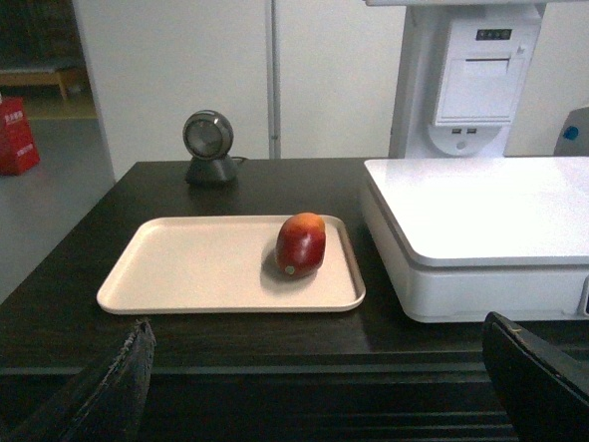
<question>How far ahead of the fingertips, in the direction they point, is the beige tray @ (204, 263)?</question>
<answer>About 0.361 m.</answer>
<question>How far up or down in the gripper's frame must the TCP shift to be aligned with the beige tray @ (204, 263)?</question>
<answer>0.212 m down.</answer>
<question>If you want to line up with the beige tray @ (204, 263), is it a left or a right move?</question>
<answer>Left.</answer>
